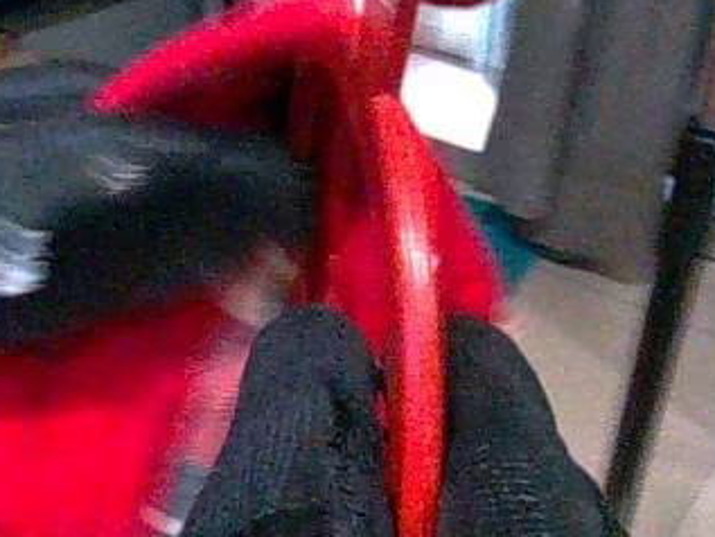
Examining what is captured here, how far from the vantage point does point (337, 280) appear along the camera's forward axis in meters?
0.129

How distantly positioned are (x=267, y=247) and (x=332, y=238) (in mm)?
13

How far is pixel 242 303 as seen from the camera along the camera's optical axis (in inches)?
4.70

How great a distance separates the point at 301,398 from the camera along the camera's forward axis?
0.072 m

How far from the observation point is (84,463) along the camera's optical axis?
10.9 centimetres

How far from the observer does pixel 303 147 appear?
0.125 metres

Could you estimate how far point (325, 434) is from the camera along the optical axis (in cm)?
6.8

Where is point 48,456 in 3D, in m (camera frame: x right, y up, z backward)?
(-0.039, -0.024, -0.110)

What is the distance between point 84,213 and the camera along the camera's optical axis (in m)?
0.103

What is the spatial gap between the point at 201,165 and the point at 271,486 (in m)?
0.054

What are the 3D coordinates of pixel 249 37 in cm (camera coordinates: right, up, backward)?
(-1.4, 2.9, -11.5)

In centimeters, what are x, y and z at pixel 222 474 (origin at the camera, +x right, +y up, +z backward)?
(-1.0, -1.6, -6.8)

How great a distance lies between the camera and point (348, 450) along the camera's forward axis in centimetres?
6.8

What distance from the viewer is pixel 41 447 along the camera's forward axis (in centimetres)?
11.0
